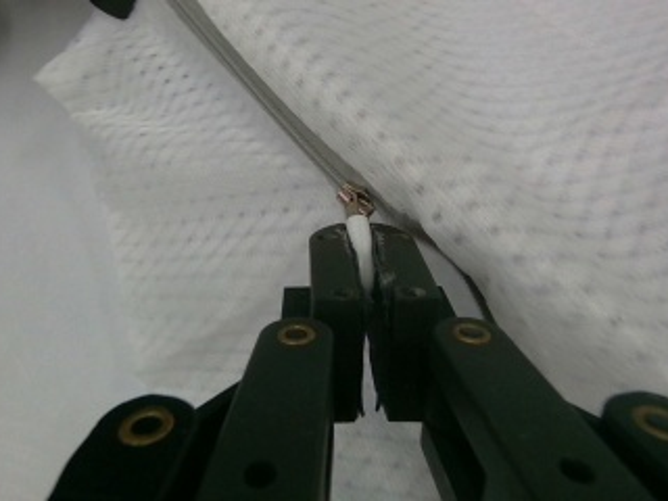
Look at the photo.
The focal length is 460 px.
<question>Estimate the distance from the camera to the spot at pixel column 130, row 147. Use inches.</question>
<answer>The z-distance from the camera to the spot at pixel column 130, row 147 is 7.0 inches.</answer>
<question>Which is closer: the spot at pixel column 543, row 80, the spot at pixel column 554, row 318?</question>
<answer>Between the spot at pixel column 543, row 80 and the spot at pixel column 554, row 318, the one that comes first in depth is the spot at pixel column 554, row 318.</answer>
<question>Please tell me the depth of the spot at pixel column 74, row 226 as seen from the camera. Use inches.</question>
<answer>Along the camera's viewing axis, the spot at pixel column 74, row 226 is 7.2 inches out.</answer>
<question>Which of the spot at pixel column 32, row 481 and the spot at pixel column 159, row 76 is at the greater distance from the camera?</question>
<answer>Out of the spot at pixel column 32, row 481 and the spot at pixel column 159, row 76, the one further from the camera is the spot at pixel column 159, row 76.</answer>
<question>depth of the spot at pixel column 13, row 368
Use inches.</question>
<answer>In camera coordinates, the spot at pixel column 13, row 368 has a depth of 6.4 inches.</answer>
